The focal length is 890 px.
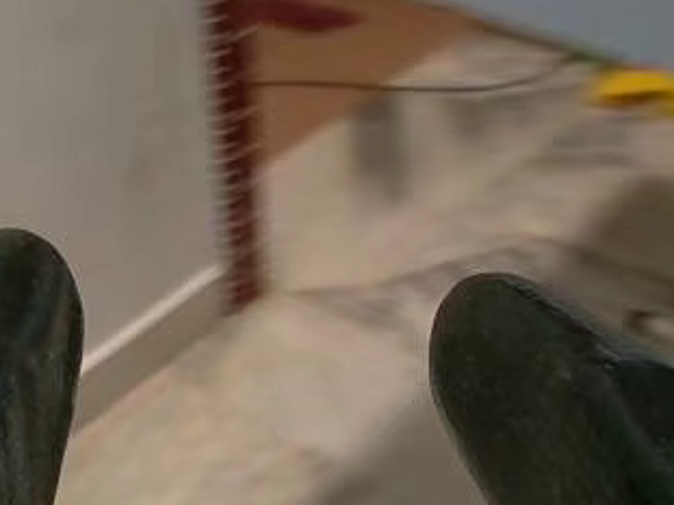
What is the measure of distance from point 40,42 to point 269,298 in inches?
20.40

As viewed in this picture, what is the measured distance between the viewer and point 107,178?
97.2cm

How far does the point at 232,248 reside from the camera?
3.943 ft

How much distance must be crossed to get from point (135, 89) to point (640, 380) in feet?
3.056

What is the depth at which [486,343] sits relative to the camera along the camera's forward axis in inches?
3.96

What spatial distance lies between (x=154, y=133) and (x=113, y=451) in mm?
377

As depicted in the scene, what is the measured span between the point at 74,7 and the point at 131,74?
0.371 feet

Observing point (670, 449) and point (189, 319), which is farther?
point (189, 319)

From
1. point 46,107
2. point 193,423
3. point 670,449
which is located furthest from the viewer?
point 193,423

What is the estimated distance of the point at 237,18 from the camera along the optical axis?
1.009 m

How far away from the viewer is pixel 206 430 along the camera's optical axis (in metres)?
1.043

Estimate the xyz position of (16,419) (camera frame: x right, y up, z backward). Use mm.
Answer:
(-26, -13, -68)

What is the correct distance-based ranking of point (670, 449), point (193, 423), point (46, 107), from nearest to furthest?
1. point (670, 449)
2. point (46, 107)
3. point (193, 423)

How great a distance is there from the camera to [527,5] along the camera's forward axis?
0.310 metres

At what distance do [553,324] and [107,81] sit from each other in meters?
0.884

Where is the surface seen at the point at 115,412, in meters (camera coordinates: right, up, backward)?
(-0.270, -0.196, -1.048)

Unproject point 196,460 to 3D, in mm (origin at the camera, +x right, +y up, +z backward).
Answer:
(-164, -241, -1006)

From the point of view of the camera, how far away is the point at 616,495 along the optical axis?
0.233 ft

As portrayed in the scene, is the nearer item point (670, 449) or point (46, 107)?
point (670, 449)

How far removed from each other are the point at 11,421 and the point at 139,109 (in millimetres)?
946

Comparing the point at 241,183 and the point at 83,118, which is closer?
the point at 83,118

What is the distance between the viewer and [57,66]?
848 mm

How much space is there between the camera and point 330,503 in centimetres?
98.3
